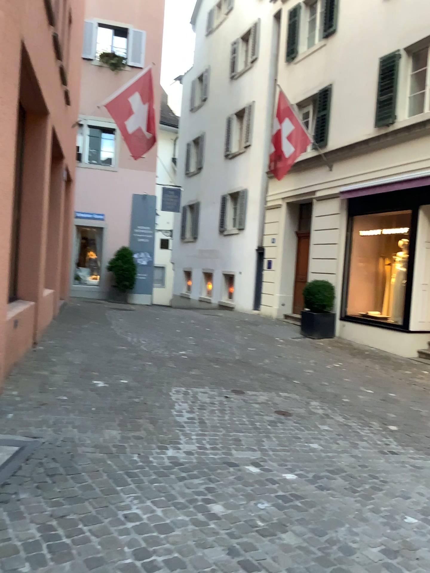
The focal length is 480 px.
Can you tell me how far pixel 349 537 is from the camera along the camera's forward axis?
2.62m

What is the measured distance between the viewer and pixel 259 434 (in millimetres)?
4238

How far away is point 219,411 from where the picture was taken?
480 cm

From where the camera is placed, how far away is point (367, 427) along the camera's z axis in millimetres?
4965

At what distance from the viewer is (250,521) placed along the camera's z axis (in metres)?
2.61

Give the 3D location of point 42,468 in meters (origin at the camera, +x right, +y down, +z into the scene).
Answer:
(-1.04, 1.14, 2.90)

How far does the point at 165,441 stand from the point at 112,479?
0.88 m

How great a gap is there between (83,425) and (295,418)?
220 centimetres

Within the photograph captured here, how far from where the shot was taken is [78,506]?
2.49 meters

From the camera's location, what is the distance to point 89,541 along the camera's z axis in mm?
2207

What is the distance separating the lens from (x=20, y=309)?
4.34 m

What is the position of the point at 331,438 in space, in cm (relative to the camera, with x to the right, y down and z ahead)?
(108, 146, 440)

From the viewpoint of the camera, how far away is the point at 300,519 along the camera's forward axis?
2.74 m

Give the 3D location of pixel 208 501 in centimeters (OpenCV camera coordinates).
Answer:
(-3, 128, 276)
